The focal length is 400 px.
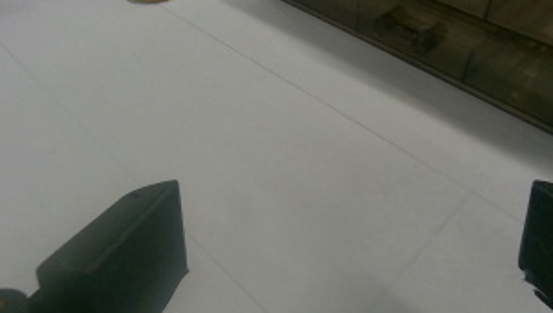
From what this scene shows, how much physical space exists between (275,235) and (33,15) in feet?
0.788

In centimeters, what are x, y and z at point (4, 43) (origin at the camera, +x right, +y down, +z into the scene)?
(-16.5, -6.9, 26.3)

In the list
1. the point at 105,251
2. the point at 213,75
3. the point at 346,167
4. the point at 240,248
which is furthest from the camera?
the point at 213,75

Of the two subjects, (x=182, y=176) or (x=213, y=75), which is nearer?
(x=182, y=176)

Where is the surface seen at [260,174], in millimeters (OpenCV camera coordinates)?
(-6, 8, 175)

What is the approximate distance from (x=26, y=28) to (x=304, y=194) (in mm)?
224

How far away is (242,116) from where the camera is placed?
7.90 inches

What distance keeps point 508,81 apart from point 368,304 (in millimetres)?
124

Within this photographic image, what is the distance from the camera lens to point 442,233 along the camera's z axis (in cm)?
14.7

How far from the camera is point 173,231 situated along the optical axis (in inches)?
3.56

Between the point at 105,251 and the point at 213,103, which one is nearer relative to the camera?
the point at 105,251

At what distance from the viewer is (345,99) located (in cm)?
20.3

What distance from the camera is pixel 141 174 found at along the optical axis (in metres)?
0.181

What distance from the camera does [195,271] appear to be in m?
0.147

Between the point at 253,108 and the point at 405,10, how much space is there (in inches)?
3.63

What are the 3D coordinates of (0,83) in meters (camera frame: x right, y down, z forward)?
(-0.150, -0.040, 0.235)

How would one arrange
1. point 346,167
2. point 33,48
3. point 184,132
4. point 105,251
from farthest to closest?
point 33,48
point 184,132
point 346,167
point 105,251

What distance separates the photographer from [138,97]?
217 mm

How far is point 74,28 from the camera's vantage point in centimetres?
27.0

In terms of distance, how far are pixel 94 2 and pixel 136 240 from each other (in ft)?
0.876

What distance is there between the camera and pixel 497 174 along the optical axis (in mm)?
163

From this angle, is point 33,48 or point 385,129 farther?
point 33,48

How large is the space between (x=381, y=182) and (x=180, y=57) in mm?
140
